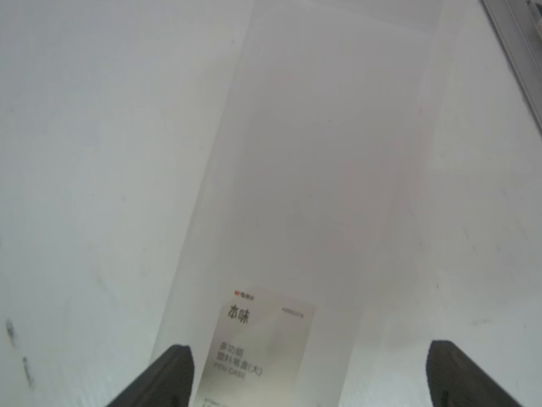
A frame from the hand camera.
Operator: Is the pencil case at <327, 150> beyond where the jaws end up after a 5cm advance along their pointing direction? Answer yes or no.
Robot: yes
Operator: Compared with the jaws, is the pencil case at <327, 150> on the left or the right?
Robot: right
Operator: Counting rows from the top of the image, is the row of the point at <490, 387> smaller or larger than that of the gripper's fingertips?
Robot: larger
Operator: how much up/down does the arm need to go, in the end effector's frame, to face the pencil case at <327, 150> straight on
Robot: 4.6cm up
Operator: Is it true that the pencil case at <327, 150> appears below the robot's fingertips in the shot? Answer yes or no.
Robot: no
